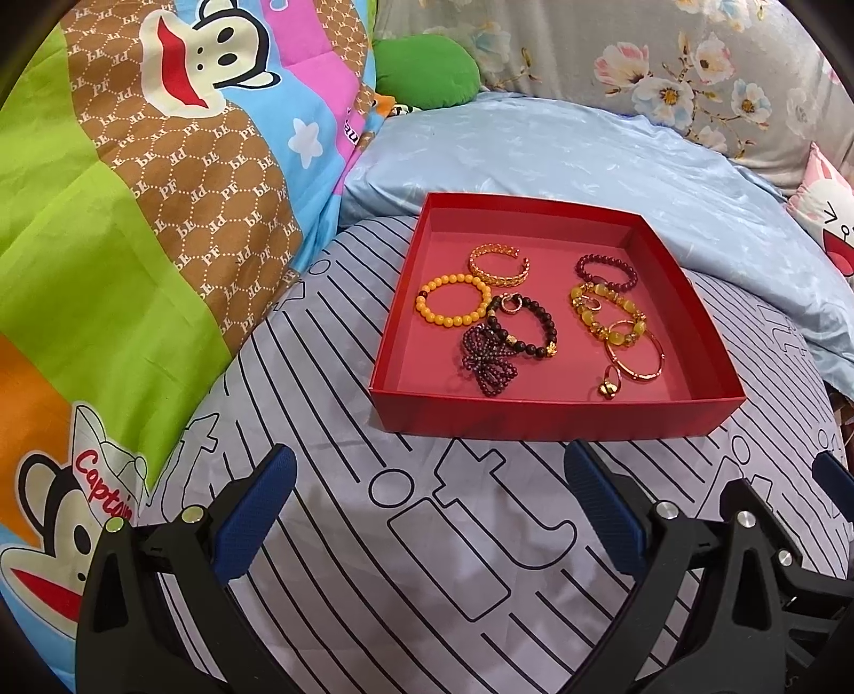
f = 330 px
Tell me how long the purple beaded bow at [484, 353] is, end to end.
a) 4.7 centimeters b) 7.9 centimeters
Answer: a) 4.7 centimeters
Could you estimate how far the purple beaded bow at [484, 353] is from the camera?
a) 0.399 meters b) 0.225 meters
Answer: b) 0.225 meters
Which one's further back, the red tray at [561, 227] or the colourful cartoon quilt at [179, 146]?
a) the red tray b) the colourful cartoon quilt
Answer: a) the red tray
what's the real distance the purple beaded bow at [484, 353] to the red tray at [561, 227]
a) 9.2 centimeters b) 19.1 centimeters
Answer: b) 19.1 centimeters
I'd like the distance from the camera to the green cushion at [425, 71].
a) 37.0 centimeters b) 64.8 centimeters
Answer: b) 64.8 centimeters
